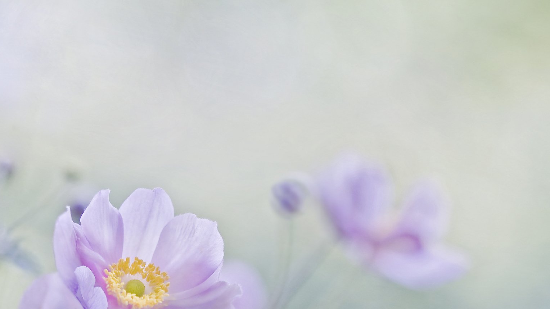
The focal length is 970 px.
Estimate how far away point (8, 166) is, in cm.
35.2
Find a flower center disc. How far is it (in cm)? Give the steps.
Location: (136, 283)
Endpoints: (103, 271), (168, 293)
Size in pixels = √((168 - 103)² + (293 - 271)²) = 69 px
Physical size ≈ 2.0 cm
Distance from the camera = focal length × physical size / size in pixels = 970 × 2.0 / 69 = 28.1 cm
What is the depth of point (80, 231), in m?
0.266
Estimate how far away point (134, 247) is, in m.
0.290
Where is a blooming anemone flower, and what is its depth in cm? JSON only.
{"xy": [145, 274], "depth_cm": 28.7}
